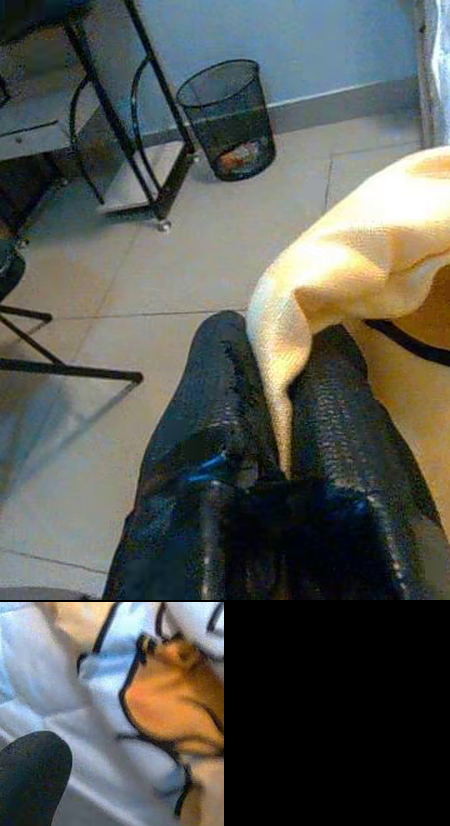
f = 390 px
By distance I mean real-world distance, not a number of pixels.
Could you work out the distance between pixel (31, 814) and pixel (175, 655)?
roughly 25.0 cm
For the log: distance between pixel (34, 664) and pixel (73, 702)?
roughly 5.4 cm
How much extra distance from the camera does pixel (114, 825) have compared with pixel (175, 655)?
roughly 10.4 cm
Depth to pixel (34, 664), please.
roughly 38.0 cm
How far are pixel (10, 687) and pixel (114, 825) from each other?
roughly 17.8 cm
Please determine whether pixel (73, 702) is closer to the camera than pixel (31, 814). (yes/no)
no
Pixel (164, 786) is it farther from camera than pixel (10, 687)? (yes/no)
no
